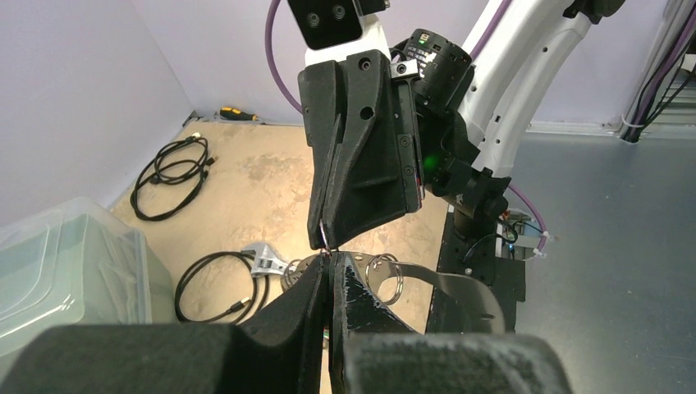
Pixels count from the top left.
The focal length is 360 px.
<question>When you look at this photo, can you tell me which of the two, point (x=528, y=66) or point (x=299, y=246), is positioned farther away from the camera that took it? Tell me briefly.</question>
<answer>I think point (x=299, y=246).</answer>
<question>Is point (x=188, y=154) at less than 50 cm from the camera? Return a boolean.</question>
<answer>false</answer>
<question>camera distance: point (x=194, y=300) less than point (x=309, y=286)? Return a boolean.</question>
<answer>false</answer>
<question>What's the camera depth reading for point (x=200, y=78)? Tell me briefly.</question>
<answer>Depth: 91.5 cm.</answer>
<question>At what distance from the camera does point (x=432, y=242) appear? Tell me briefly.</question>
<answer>57.7 cm.</answer>
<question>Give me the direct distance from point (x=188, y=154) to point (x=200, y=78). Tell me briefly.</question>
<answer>21.7 cm or so.</answer>
